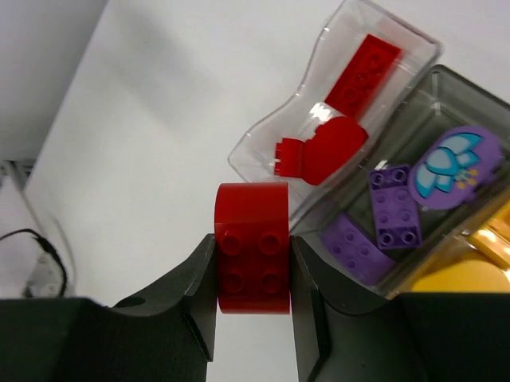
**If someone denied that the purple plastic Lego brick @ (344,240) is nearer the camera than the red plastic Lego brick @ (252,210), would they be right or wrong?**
Right.

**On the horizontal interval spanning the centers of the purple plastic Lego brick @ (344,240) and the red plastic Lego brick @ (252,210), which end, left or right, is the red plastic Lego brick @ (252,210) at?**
Left.

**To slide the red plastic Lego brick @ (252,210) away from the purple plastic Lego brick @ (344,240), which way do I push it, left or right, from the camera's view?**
Left.

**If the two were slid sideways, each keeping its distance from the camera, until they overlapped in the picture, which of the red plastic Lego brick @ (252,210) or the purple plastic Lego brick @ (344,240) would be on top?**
The red plastic Lego brick.

